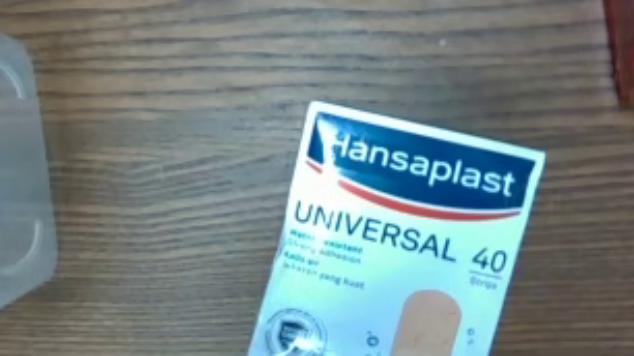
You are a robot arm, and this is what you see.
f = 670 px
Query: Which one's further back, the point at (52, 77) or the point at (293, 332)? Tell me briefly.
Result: Probably the point at (52, 77).
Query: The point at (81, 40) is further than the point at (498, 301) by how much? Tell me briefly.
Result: Something like 3.8 cm.
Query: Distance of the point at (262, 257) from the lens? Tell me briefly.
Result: Somewhere near 27.8 cm.
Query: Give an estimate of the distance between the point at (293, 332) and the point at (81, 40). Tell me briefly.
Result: 15.1 cm
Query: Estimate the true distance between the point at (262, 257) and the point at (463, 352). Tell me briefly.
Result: I'd say 8.4 cm.
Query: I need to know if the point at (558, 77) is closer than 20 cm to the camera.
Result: No
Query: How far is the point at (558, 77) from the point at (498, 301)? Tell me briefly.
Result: Just about 9.1 cm.
